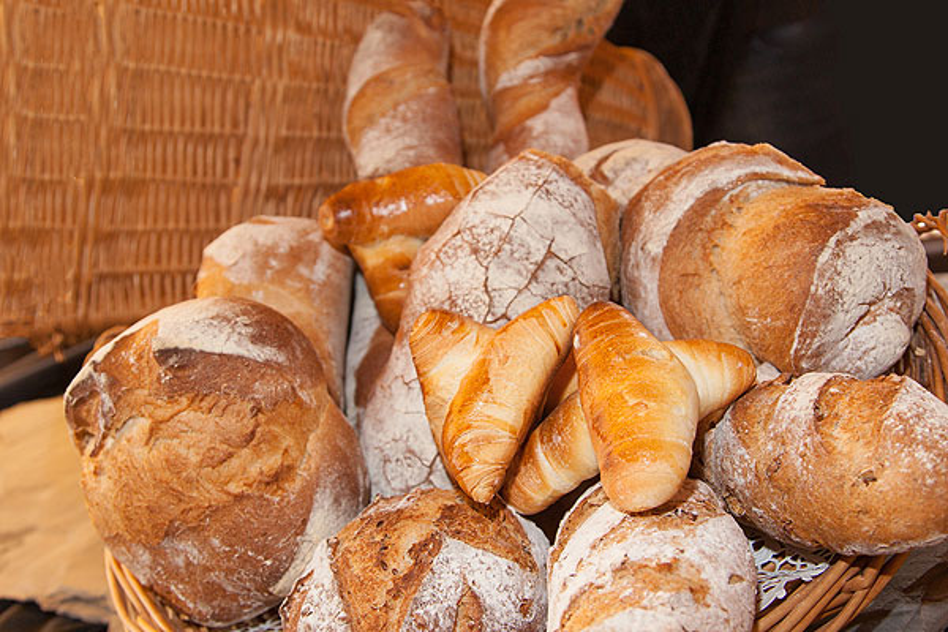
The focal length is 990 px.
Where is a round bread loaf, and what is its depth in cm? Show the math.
Position in the image: (214, 454)
Endpoints: (176, 305), (255, 612)
Size in pixels = √((255 - 176)² + (612 - 305)²) = 317 px
Actual size ≈ 20.0 cm
Distance = focal length · actual size / size in pixels = 990 · 20.0 / 317 = 62.5 cm
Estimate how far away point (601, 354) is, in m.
0.54
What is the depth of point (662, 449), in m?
0.49
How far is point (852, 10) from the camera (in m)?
0.90
